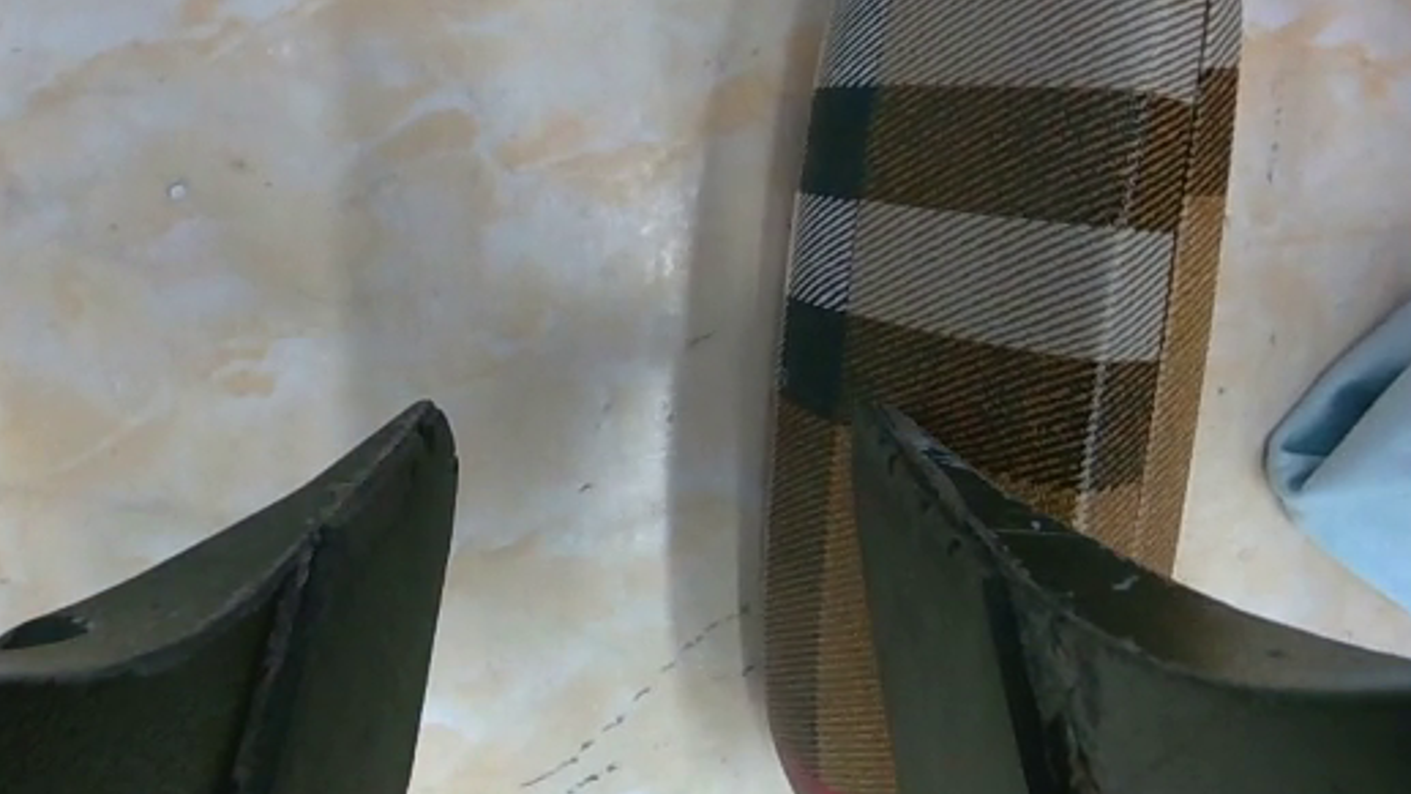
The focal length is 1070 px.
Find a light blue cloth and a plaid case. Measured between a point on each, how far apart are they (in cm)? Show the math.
Light blue cloth: pixel (1387, 459), depth ~ 21.5 cm
Plaid case: pixel (1005, 238), depth ~ 13.6 cm
Difference across the image ~ 11.3 cm
Depth difference = 21.5 - 13.6 = 7.9 cm
Distance = sqrt(difference across the image**2 + depth difference**2) = sqrt(11.3**2 + 7.9**2) = 13.8 cm
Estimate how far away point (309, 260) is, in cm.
15.7
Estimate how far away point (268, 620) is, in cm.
8.0
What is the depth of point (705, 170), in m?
0.176
